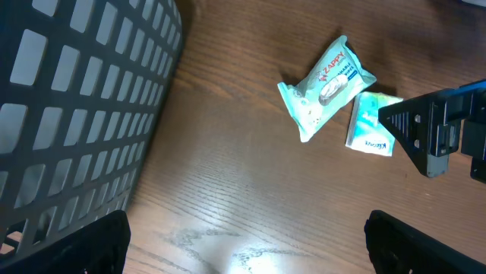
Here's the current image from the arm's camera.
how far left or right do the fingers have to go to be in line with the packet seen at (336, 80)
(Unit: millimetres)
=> Right: 111 mm.
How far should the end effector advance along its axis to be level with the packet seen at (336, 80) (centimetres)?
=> 22.7 cm.
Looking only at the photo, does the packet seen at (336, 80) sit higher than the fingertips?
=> Yes.
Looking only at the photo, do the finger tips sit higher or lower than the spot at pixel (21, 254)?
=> Higher.
